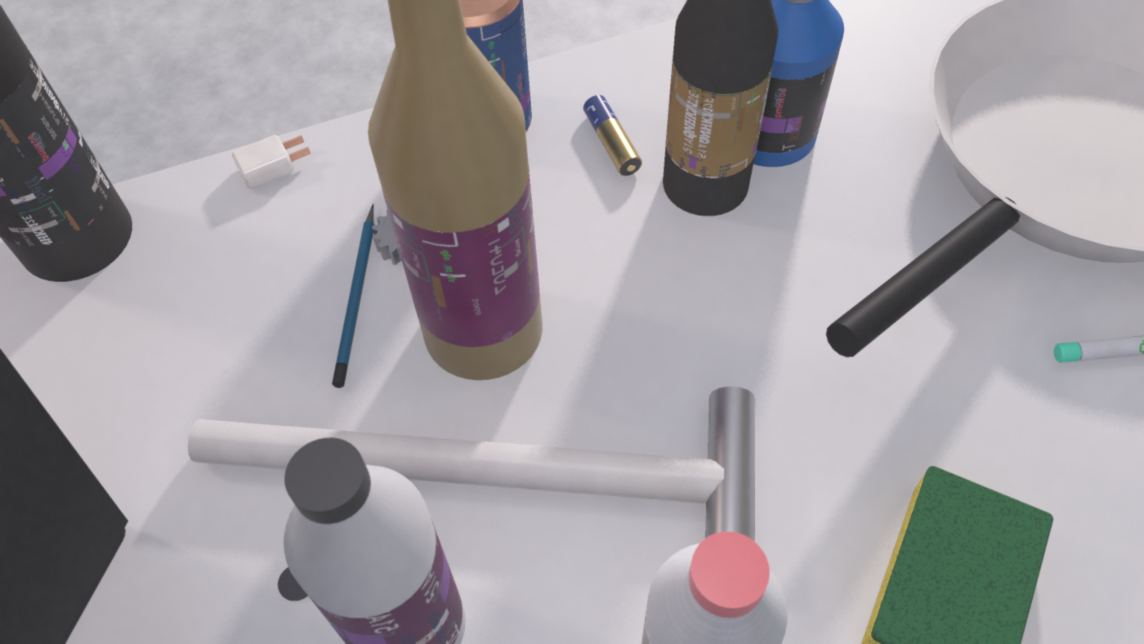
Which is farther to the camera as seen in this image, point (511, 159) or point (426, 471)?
point (426, 471)

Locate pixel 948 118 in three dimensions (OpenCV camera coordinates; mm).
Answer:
(265, -143, 719)

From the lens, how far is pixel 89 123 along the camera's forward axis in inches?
74.62

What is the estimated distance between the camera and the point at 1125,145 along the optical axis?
715 mm

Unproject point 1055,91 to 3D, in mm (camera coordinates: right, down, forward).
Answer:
(353, -169, 744)

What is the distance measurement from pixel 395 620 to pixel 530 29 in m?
1.710

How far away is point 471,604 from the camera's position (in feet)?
1.822

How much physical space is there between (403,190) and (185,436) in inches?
9.42

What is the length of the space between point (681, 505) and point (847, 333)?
13.5 centimetres

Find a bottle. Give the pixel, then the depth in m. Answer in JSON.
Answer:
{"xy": [716, 596], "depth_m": 0.384}

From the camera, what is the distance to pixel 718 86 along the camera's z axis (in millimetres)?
592

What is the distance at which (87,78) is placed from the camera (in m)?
1.960

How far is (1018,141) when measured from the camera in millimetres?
719

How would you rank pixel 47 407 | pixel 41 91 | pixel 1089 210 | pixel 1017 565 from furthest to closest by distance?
pixel 1089 210
pixel 47 407
pixel 41 91
pixel 1017 565

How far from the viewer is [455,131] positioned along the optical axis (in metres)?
0.459

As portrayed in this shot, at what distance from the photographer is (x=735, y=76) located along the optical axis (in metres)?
0.585

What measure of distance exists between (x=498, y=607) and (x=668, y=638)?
0.158m

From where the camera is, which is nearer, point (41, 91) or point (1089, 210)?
point (41, 91)
